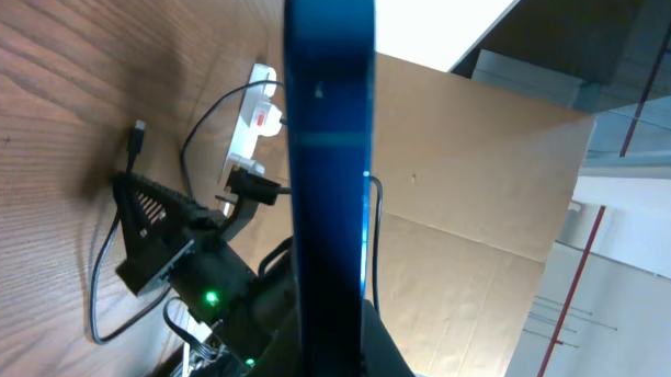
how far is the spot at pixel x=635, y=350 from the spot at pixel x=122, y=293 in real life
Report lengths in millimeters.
3850 mm
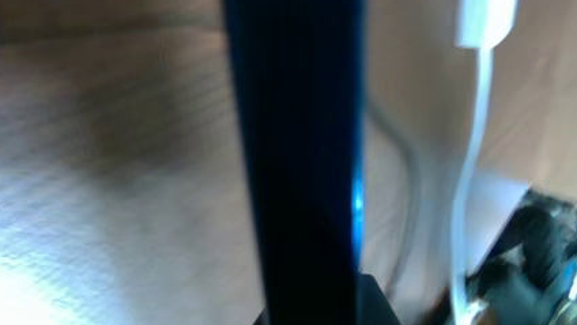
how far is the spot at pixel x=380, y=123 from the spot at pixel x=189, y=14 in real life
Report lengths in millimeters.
160 mm
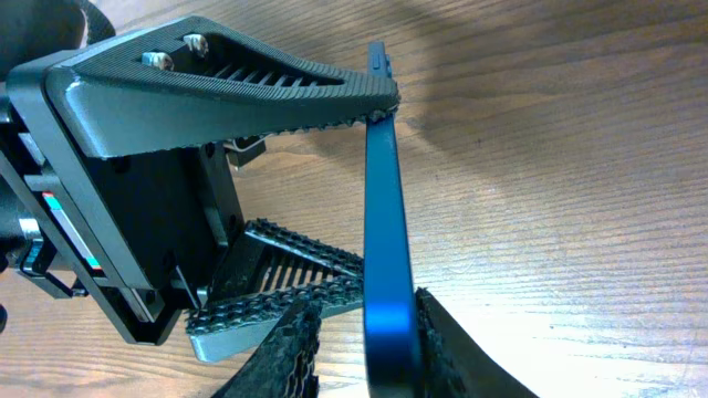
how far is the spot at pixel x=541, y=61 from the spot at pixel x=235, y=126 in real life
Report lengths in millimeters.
231 mm
